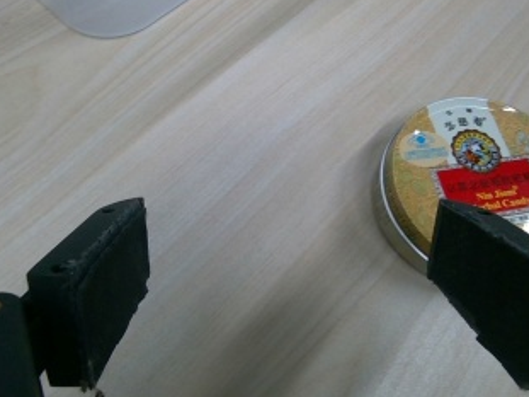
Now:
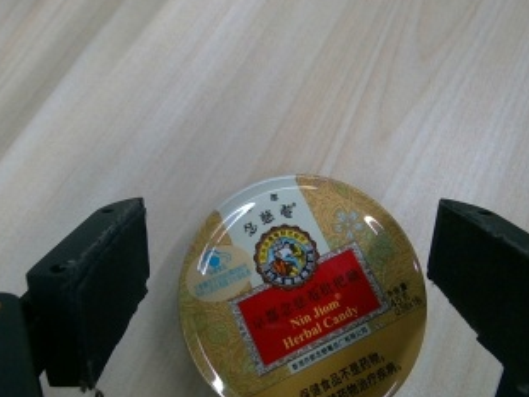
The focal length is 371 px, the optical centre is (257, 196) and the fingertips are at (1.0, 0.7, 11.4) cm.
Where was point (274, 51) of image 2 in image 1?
[455, 35]
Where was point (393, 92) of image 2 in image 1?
out of view
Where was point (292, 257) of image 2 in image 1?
[480, 152]
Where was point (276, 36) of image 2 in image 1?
[458, 25]
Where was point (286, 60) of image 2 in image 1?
[464, 42]
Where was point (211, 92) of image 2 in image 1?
[403, 51]
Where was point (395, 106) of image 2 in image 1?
out of view
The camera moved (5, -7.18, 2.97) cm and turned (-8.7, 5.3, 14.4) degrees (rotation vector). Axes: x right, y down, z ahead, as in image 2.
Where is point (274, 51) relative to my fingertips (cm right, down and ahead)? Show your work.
In image 1: (455, 35)
Lens distortion: small
Without the rotation = (455, 35) rotated by (8.7, -5.3, -14.4) degrees = (374, -72)
Disparity in y = -72 - 51 = -123 px
Pixels from centre = -72 - 196 = -268 px
Depth = (focal length * move down - pixels from centre * move ahead) / disparity = (371 * (-7.18) - (-268) * 2.97) / (-123) = (-2663.78 - (-795.96)) / (-123) = -1867.82 / (-123) = 15.2 cm
Right of the camera = (x - centre x) * depth / focal length = (274 - 257) * 15.2 / 371 = 0.7 cm
Down from the camera = (y - centre y) * depth / focal length = (51 - 196) * 15.2 / 371 = -5.9 cm
From the fingertips = (right, down, depth) - fingertips = (0.7, -5.9, 15.2) - (1.0, 0.7, 11.4) = (-0.3, -6.6, 3.8) cm
Between the fingers? no
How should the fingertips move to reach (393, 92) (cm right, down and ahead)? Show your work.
In image 1: out of view, so can't triangulate
Depth by eye ~ 14.6 cm
Right of the camera = (x - centre x) * depth / focal length = (393 - 257) * 14.6 / 371 = 5.4 cm
Down from the camera = (y - centre y) * depth / focal length = (92 - 196) * 14.6 / 371 = -4.1 cm
From the fingertips = (right, down, depth) - fingertips = (5.4, -4.1, 14.6) - (1.0, 0.7, 11.4) = (4.4, -4.8, 3.2) cm
Between the fingers? no
